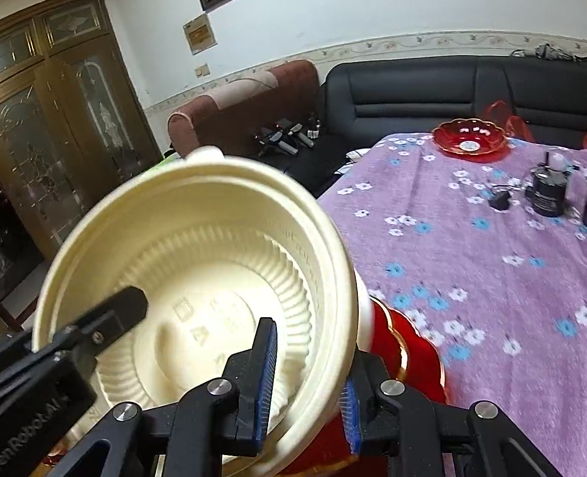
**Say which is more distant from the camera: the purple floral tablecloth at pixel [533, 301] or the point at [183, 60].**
That's the point at [183, 60].

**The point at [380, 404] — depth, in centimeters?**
7.2 centimeters or so.

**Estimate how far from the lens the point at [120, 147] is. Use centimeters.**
Roughly 274.7 centimeters.

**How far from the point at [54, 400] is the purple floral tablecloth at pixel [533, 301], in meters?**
It comes to 0.373 meters.

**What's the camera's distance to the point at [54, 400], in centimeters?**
6.2 centimeters from the camera.

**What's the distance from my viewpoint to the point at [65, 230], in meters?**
Approximately 2.379 meters.

